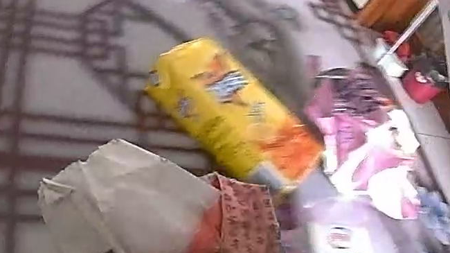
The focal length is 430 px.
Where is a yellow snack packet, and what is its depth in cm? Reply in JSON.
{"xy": [199, 83], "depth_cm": 29.9}
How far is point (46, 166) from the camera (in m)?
0.26
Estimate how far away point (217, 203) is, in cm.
9.8
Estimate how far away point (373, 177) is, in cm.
30.3
